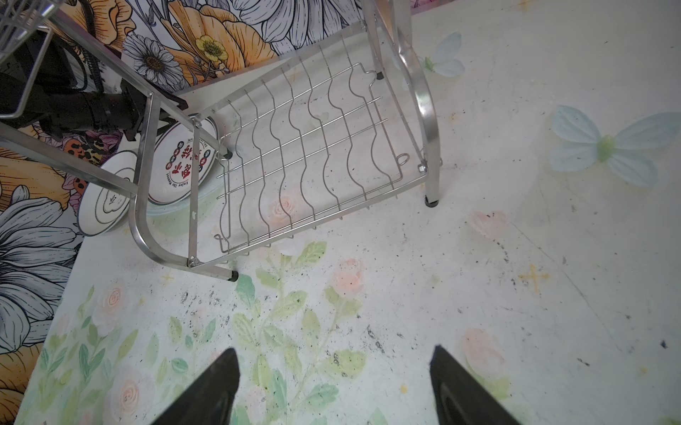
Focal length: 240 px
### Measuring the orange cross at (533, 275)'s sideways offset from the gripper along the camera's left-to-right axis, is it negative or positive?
Positive

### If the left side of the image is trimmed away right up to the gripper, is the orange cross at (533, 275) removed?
No

